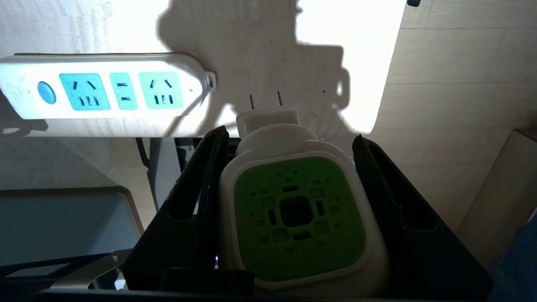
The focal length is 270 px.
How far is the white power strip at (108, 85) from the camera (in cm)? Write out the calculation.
Actual size ≈ 6.1 cm
Edges: (108, 55), (108, 118)
Size in pixels = 118 − 55 = 63 px
Distance from the camera = focal length × actual size ÷ size in pixels = 270 × 6.1 ÷ 63 = 26.1 cm
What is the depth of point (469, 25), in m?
0.936
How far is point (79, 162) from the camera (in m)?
1.200
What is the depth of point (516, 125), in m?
1.144
